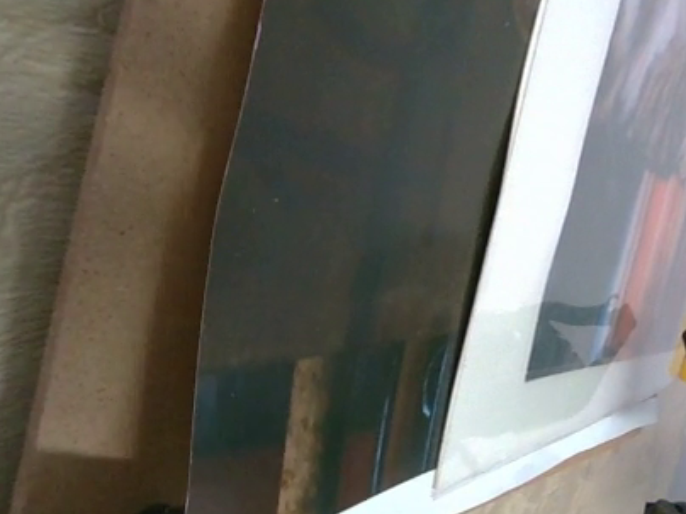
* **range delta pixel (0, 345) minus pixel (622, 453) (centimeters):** -30.7
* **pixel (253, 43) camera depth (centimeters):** 9.6
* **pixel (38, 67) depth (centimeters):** 7.7
